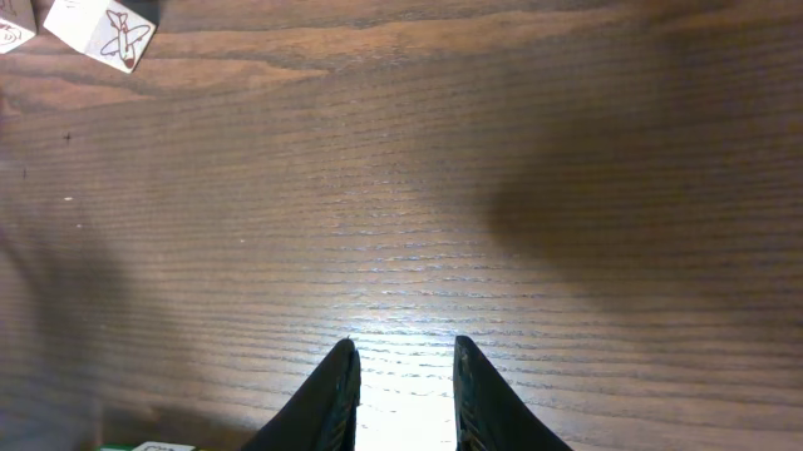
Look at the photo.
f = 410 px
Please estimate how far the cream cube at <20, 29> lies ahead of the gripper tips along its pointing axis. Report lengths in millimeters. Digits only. 184
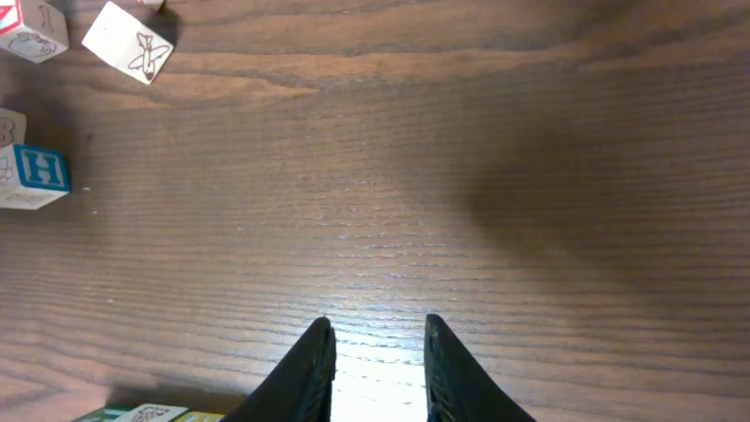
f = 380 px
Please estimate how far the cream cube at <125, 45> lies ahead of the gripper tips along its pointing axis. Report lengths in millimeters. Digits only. 161
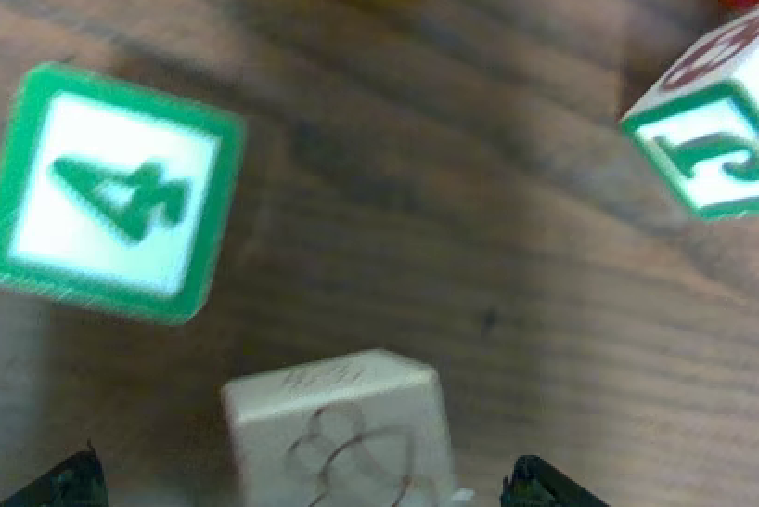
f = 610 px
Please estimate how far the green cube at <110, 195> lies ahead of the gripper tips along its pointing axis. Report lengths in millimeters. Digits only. 7
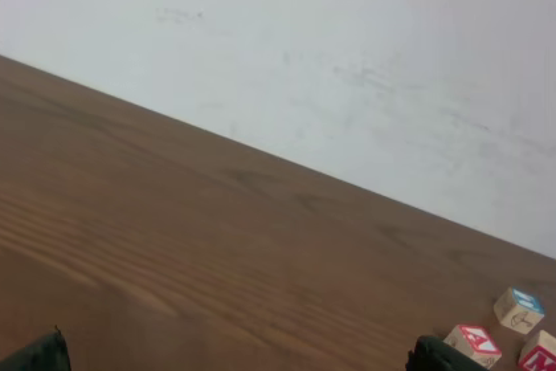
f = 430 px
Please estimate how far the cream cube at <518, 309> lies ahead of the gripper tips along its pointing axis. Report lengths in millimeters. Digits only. 269
